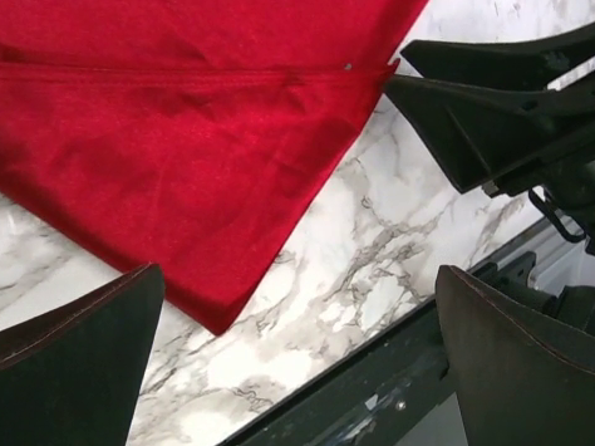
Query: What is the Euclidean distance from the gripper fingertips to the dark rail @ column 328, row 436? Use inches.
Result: About 12.1 inches.
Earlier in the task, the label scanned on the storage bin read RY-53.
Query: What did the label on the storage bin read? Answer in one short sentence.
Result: The label on the storage bin read RY-53.
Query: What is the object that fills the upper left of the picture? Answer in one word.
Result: Cloth
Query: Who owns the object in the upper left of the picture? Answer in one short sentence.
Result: I can't tell from the photo who owns it.
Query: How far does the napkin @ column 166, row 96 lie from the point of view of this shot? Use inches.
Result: About 9.5 inches.
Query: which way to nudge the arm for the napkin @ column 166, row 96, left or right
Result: Left.
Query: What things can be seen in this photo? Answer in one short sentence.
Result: There is a red cloth, a white and grey marble-patterned surface, a black rail and some black gripper parts.
